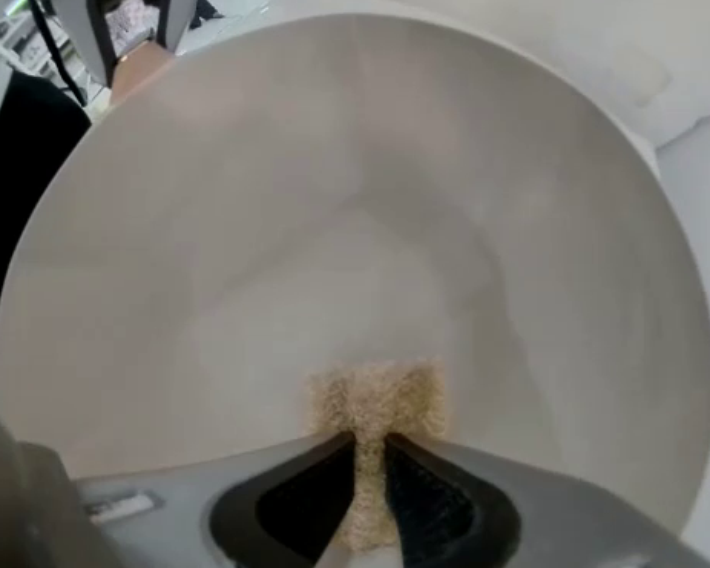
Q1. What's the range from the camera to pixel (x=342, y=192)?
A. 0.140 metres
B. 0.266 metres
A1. A. 0.140 metres

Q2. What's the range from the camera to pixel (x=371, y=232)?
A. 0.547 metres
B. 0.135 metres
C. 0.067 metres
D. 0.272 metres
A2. B. 0.135 metres

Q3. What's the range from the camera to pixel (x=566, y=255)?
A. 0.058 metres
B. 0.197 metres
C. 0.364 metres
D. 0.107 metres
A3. D. 0.107 metres

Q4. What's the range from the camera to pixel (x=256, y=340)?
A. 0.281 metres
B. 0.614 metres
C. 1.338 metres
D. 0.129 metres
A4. D. 0.129 metres

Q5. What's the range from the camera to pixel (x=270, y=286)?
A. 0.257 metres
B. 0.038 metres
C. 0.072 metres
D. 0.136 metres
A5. D. 0.136 metres

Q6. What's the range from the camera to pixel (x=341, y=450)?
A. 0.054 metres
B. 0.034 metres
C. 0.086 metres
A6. C. 0.086 metres

